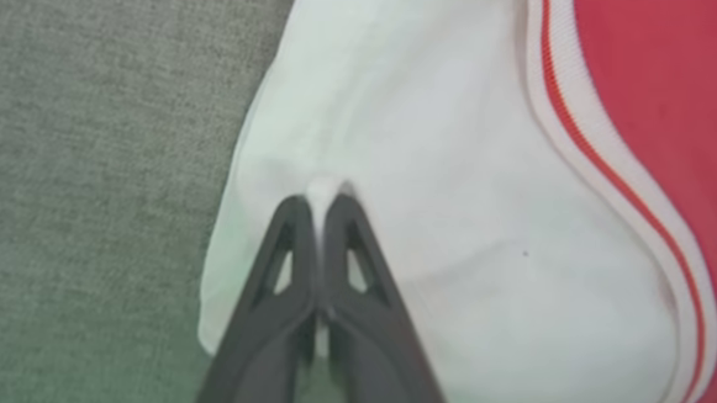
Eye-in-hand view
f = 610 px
Q: What's the as-the-crow-flies distance from pixel 673,196 to pixel 5,213?
[A] 0.147 m
[B] 0.072 m
A: [A] 0.147 m
Q: What depth does the camera see pixel 369,329 at?
[A] 0.078 m
[B] 0.050 m
A: [A] 0.078 m
Q: Is pixel 369,95 more than 0.06 m from where the picture was taken?
[A] Yes
[B] No
A: [A] Yes
